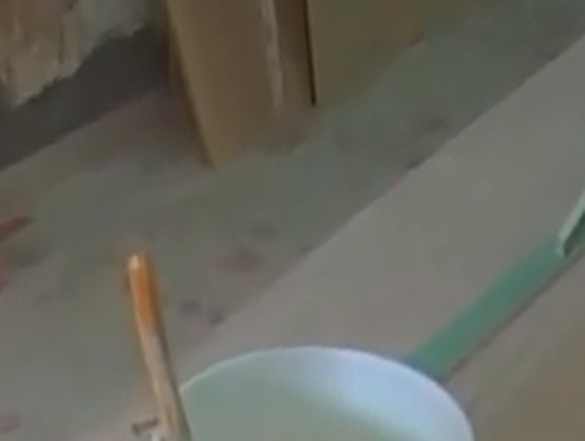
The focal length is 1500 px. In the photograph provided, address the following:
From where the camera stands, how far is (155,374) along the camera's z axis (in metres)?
0.72

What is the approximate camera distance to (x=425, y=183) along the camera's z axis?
123.1cm

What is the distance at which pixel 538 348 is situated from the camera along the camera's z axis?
3.561 feet

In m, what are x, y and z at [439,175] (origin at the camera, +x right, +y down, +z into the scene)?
(0.123, -0.037, 1.250)

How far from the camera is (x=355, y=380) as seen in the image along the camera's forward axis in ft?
2.55

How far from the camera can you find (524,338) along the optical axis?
109.3 centimetres

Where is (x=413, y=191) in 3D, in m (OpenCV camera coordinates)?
(0.098, -0.023, 1.212)

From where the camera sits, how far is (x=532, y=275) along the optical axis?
45.11 inches

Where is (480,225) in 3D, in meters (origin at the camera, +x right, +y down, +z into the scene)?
(0.149, 0.004, 1.175)

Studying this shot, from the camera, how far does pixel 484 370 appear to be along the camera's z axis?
1.06 metres

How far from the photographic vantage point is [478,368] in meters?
1.06

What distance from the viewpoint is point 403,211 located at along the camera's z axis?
118.7cm
